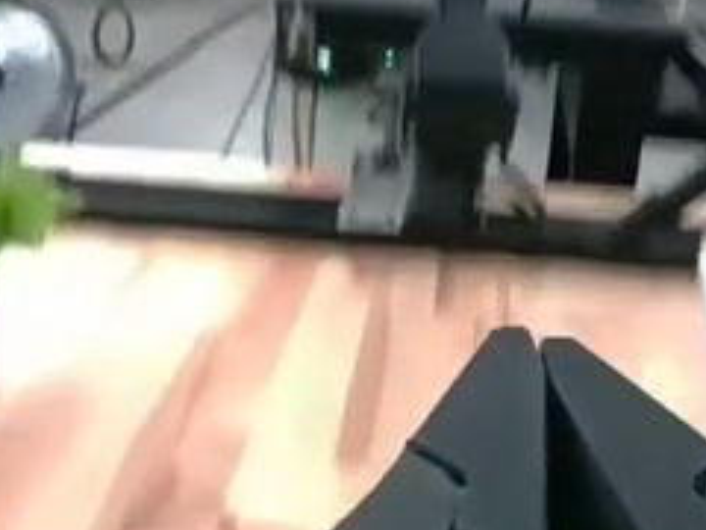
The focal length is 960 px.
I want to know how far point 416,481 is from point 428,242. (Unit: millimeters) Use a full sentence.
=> The distance separating point 416,481 and point 428,242 is roughly 738 mm.
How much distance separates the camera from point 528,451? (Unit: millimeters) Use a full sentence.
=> Relative to the camera, point 528,451 sits at a depth of 76 mm.
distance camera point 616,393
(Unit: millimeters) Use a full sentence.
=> The depth of point 616,393 is 86 mm.
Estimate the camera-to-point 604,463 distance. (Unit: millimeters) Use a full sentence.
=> Looking through the camera, point 604,463 is about 74 mm away.
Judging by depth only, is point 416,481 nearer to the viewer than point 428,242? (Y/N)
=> Y
